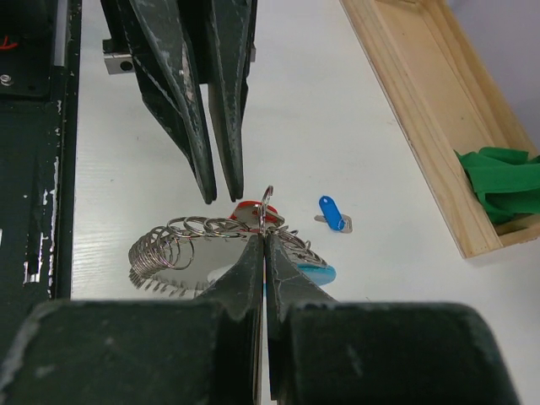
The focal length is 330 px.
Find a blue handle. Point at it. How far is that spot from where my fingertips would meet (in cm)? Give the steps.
Where the fingertips would meet: pixel (265, 240), depth ~ 14.9 cm
Blue handle: pixel (336, 223), depth ~ 40.6 cm
Ahead = object depth - fingertip depth = 40.6 - 14.9 = 25.7 cm
Right of the fingertips ~ 8.4 cm
Down from the fingertips ~ 0.7 cm
Distance = sqrt(ahead**2 + right**2 + down**2) = sqrt(25.7**2 + 8.4**2 + 0.7**2) = 27.0 cm
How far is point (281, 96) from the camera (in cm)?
46.9
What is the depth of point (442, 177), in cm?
48.3
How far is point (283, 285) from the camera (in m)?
0.088
